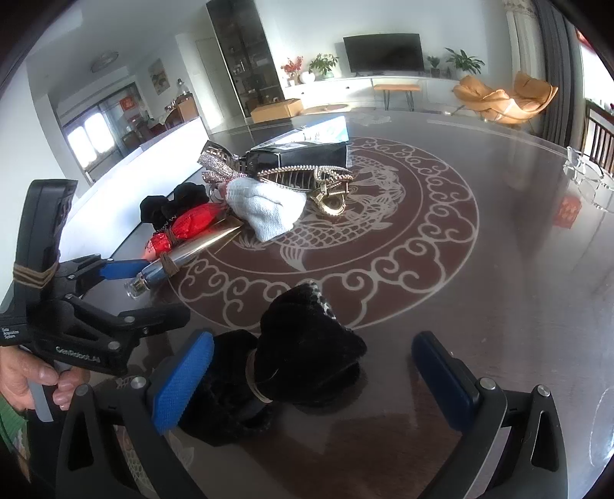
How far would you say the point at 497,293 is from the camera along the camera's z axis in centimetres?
12.2

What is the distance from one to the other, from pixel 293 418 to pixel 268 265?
11.7 cm

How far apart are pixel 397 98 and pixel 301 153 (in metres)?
2.673

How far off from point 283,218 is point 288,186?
4.2 centimetres

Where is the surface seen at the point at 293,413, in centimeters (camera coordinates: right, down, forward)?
(-0.9, 8.1, 10.9)

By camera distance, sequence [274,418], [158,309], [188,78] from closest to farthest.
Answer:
1. [274,418]
2. [158,309]
3. [188,78]

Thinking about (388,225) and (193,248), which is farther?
(193,248)

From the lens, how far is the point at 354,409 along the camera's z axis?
0.104 metres

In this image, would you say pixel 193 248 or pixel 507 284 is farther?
pixel 193 248

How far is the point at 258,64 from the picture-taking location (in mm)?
2376

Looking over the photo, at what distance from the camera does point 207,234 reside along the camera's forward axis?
223mm

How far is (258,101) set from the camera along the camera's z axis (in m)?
2.865

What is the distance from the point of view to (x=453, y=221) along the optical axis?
0.568 feet

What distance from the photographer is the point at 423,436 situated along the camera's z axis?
8.5cm

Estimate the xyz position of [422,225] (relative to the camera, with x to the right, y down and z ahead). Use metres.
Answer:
(0.092, -0.031, 0.177)

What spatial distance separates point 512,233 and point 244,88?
3919 mm

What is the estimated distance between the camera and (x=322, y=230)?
0.199 m
